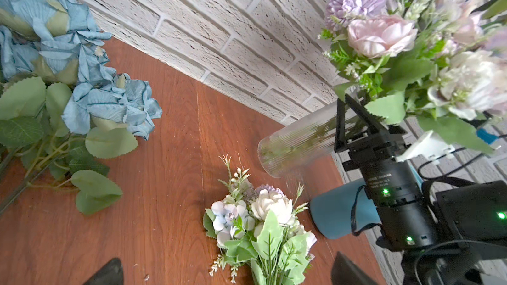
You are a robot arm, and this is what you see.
As a shutter curtain closes across the frame starting from the right, which is hidden last, the green stem at [31, 177] or the white bloom at [270, 201]?
=> The green stem
Which direction should the green stem at [31, 177] be nudged, right or left, to bring it sideways toward the white bloom at [270, 201] in the picture?
=> Right
